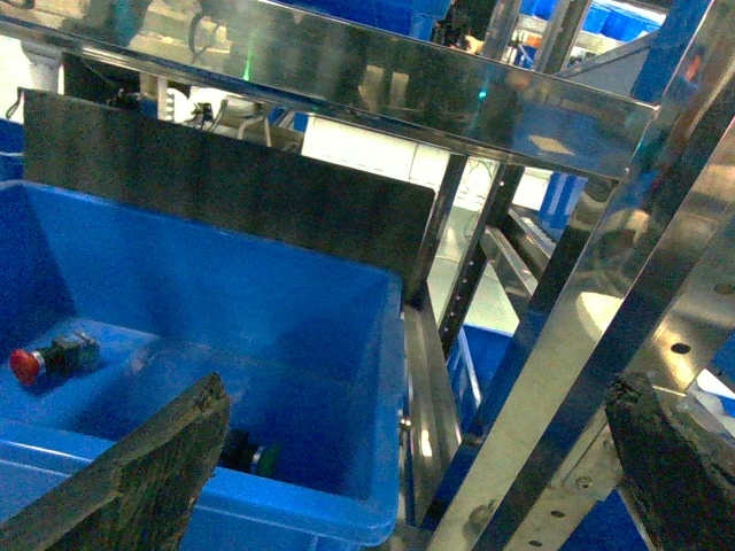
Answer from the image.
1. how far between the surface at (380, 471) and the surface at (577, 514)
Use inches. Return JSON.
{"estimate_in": 9.4}
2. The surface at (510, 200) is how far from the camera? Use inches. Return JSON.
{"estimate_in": 36.8}
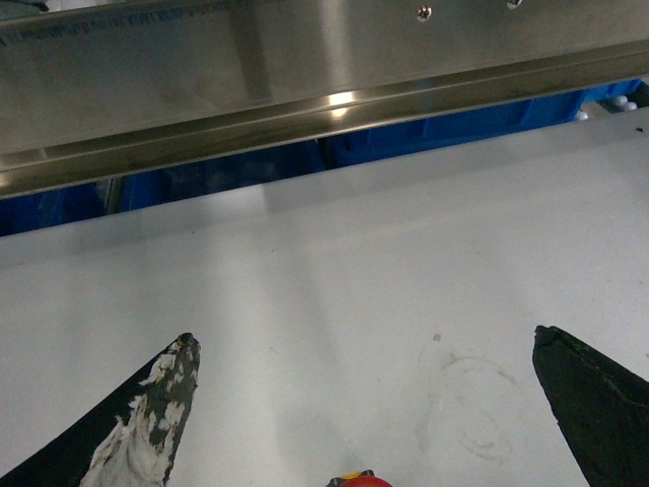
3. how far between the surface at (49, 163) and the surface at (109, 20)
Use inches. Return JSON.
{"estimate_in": 4.2}
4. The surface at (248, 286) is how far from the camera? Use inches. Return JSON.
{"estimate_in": 12.3}
